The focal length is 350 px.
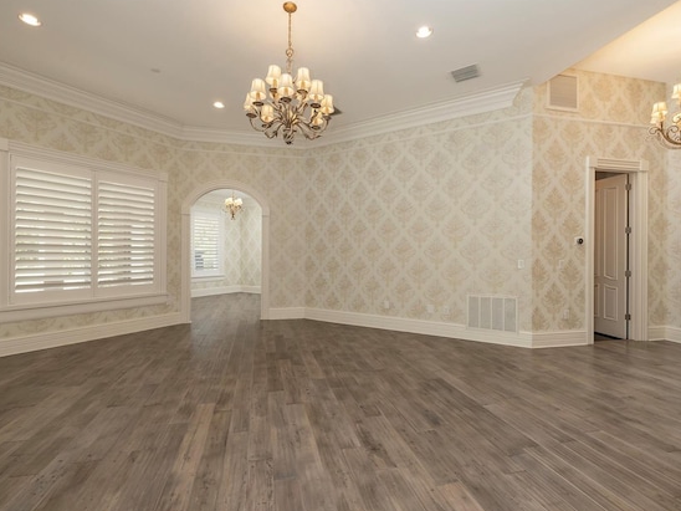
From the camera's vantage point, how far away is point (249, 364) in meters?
4.24

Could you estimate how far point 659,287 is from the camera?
5.56 m

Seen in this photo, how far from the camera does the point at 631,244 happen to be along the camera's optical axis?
552cm

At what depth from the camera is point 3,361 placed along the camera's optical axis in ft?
14.5

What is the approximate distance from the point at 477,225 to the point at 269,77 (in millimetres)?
3668

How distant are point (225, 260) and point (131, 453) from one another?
9985 mm

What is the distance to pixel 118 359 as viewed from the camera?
4464mm

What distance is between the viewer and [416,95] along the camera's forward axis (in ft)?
17.6

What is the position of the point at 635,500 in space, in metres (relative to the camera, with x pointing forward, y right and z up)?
(1.86, 1.57, -1.30)

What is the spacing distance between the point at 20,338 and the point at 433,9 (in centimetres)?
634

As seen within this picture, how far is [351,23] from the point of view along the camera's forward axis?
364cm

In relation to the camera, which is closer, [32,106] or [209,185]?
[32,106]

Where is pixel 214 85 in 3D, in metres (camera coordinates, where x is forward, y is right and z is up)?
(5.08, -1.80, 2.43)

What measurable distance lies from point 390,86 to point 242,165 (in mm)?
3408

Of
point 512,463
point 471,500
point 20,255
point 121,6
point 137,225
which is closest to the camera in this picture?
point 471,500

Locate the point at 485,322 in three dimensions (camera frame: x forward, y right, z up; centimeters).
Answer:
(531, 219, -101)

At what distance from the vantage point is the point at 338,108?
5896 millimetres

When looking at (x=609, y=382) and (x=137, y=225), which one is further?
(x=137, y=225)

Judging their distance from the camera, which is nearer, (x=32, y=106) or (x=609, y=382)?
(x=609, y=382)

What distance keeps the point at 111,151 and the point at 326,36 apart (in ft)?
13.3

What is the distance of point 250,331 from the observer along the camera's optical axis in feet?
20.0

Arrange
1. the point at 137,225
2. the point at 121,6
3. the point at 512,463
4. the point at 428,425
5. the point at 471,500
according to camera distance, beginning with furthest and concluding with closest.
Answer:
the point at 137,225, the point at 121,6, the point at 428,425, the point at 512,463, the point at 471,500

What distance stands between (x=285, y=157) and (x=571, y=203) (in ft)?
16.9
